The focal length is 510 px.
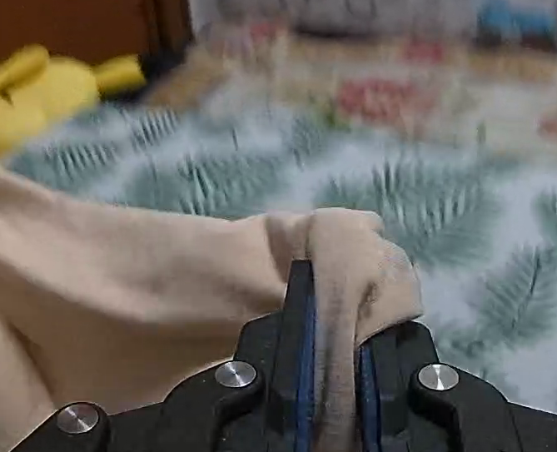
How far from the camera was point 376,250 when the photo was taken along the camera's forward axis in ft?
0.338

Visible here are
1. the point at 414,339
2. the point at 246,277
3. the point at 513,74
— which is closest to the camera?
the point at 414,339

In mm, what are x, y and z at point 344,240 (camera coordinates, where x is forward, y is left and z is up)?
(105, -13, -3)

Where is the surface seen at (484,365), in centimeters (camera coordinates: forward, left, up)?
(31.8, -13.5, -9.8)

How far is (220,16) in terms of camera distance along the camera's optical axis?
8.075 ft

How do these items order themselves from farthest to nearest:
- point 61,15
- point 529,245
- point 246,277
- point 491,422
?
point 61,15
point 529,245
point 246,277
point 491,422

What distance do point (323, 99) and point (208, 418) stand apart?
49.57 inches

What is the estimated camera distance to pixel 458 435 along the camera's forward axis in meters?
0.064

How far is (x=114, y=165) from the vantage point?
57.9 centimetres

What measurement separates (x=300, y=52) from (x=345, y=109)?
409 millimetres

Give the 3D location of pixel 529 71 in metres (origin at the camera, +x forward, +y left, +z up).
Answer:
(1.293, -0.718, 0.428)

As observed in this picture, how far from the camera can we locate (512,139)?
1.046m

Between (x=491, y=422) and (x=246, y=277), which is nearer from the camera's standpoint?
(x=491, y=422)

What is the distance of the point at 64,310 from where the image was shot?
5.29 inches

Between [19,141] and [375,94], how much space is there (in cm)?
87.4

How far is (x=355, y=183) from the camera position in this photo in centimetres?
50.3

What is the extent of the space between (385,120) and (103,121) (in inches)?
27.59

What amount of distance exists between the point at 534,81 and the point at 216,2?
1729mm

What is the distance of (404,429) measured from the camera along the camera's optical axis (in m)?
0.071

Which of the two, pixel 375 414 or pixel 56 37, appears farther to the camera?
pixel 56 37

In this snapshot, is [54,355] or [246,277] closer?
[246,277]

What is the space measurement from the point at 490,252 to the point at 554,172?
0.494 feet

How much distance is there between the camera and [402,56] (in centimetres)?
145.3
